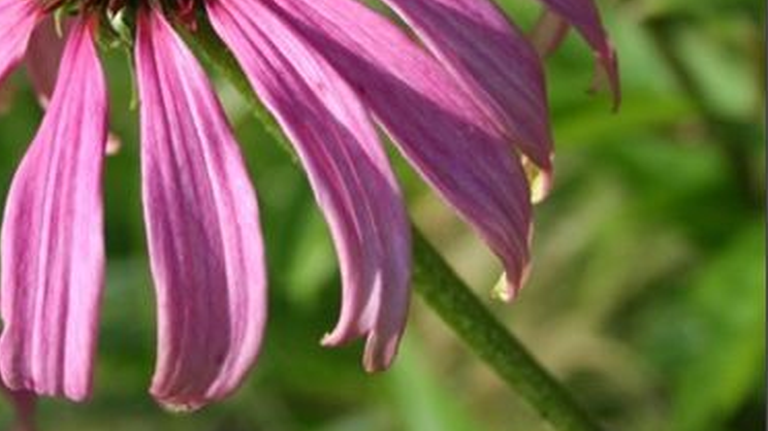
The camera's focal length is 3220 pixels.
[request] The drooping petal at 197,225 width? Report lengths in cm. Leave out the unit.
[reply] 1.1
[request] The drooping petal at 197,225 — real length? Report lengths in cm. Leave out the unit.
[reply] 3.9
